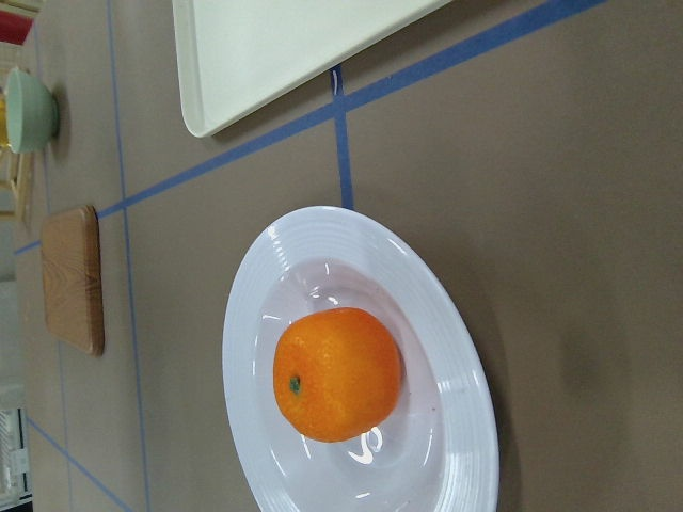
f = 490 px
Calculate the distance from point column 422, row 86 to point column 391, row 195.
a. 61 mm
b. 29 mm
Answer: a
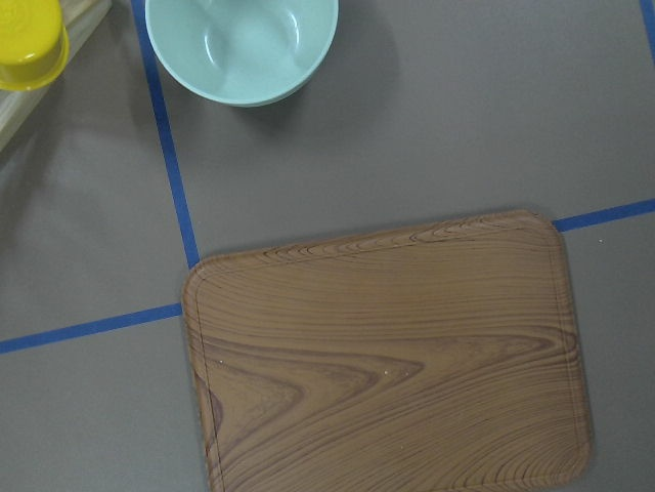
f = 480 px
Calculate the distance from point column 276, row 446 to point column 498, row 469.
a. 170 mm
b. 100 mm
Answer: a
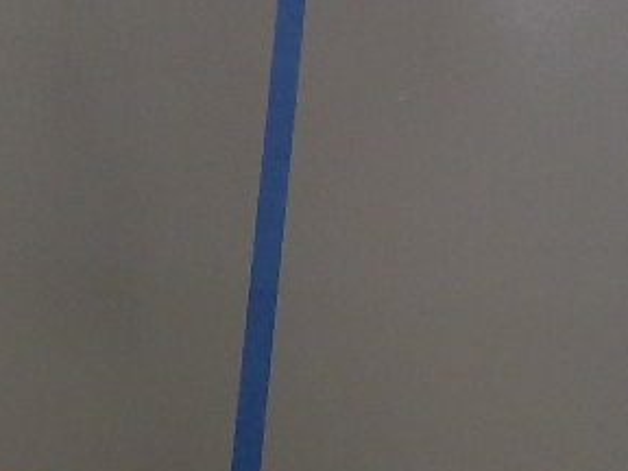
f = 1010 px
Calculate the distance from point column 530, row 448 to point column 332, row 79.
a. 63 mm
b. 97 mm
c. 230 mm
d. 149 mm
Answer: d
